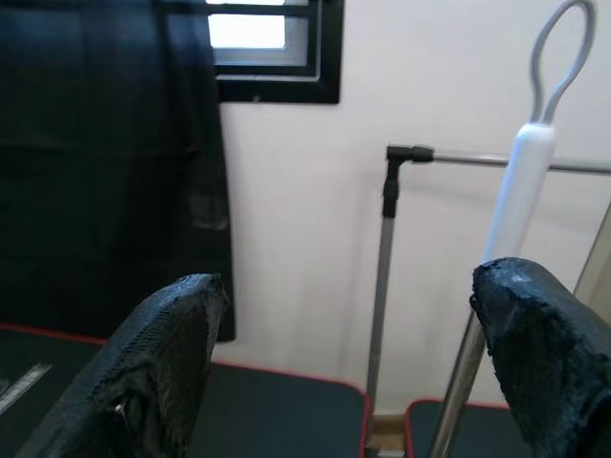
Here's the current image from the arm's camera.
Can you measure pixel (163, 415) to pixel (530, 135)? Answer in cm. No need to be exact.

Roughly 25 centimeters.

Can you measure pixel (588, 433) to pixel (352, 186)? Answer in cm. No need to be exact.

Roughly 69 centimeters.

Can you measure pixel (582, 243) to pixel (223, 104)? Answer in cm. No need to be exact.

Roughly 77 centimeters.

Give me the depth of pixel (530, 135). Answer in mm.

239 millimeters.

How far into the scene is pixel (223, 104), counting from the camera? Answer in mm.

About 656 millimeters.

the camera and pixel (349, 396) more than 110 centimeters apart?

nope

